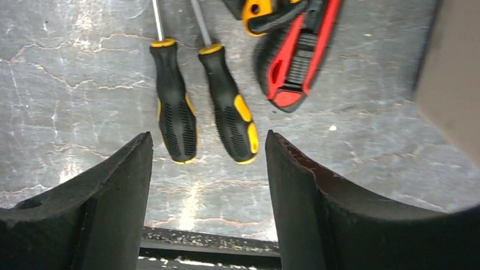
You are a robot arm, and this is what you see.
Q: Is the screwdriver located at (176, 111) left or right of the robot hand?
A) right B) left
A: B
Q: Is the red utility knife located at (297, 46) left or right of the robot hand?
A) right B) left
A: A
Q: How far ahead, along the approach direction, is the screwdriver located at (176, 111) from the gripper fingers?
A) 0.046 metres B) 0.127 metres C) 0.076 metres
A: A
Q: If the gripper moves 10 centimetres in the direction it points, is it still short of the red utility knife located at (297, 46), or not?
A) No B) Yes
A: A
